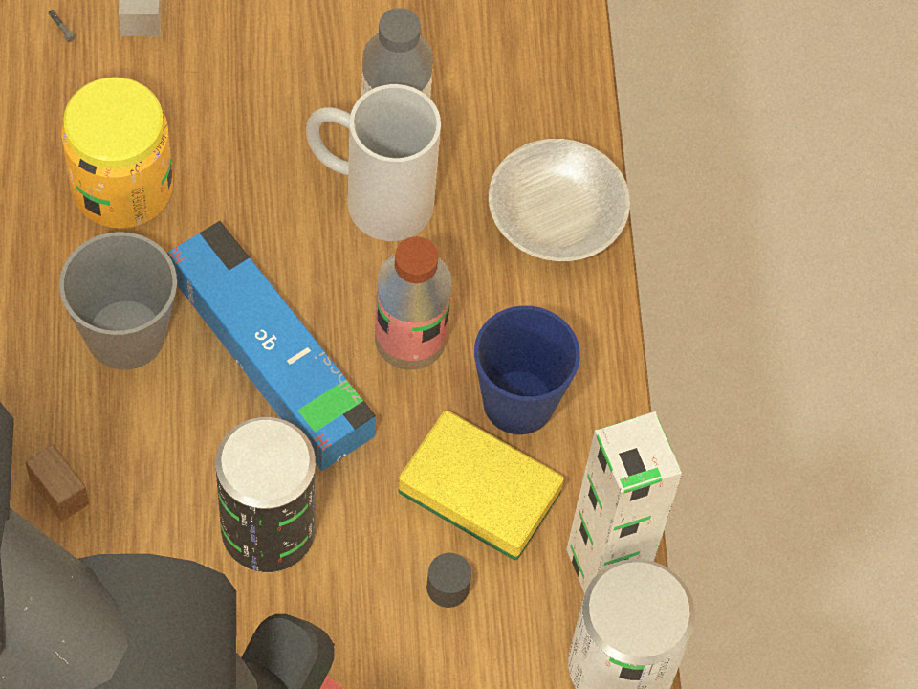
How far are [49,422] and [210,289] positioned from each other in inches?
5.89

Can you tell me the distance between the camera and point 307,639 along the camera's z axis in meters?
1.293

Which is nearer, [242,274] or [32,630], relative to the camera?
[32,630]

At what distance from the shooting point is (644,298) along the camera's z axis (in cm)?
270.5

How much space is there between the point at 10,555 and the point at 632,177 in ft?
5.709

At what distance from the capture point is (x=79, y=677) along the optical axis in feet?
3.664

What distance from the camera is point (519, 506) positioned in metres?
1.753

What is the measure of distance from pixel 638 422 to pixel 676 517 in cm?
101.1

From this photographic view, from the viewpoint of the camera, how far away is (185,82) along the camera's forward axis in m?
1.928

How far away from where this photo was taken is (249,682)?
1.216m

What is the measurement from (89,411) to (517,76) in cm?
43.0

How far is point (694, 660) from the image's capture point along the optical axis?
2.520 metres

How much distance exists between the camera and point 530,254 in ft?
6.063

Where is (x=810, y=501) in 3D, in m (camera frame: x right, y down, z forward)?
(0.366, 0.164, 2.606)

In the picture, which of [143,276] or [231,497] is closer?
[231,497]

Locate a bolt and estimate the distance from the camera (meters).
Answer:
(62, 27), 1.938 meters

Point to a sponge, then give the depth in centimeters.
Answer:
(480, 484), 175.9 centimeters

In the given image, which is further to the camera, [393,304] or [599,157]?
[599,157]

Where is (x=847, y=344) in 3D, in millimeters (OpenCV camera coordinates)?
(418, -1, 2693)
